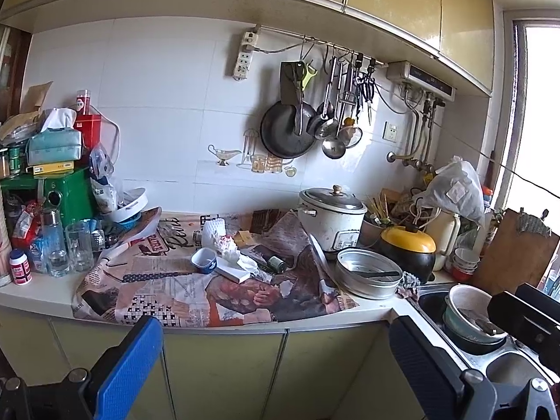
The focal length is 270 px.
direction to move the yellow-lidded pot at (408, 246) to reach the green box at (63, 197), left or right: left
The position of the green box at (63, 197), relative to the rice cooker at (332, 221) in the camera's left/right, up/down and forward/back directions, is 0.808 metres left, 0.062 metres up and 0.272 metres back.
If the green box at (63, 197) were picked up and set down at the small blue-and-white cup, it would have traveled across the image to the right.
